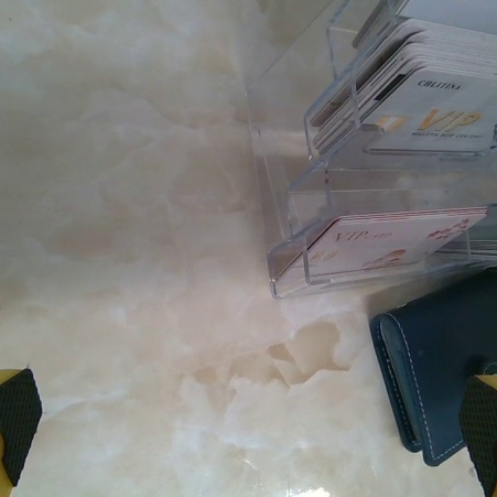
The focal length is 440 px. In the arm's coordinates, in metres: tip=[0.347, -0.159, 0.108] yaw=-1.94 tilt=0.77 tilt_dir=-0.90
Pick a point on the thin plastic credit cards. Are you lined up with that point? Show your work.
Thin plastic credit cards: at (452, 95)
Where the gripper would land if lowered straight down: (147, 359)
Error right in the image: about 0.072 m
Error up in the image: about 0.088 m
Image right, in the arm's axes = (cos(yaw), sin(yaw)) = (cos(-1.94), sin(-1.94)) = (-0.361, -0.933)
Image up, in the arm's axes = (-sin(yaw), cos(yaw)) = (0.933, -0.361)
Move = error right * image right + error up * image up = 0.072 * (-0.361, -0.933) + 0.088 * (0.933, -0.361) = (0.056, -0.099) m
Goal = tip + move = (0.347, -0.159) + (0.056, -0.099) = (0.403, -0.258) m
Length of the move = sqrt(0.056^2 + (-0.099)^2) = 0.114 m
Lined up (within 0.02 m)? 0.114 >= 0.02, so no
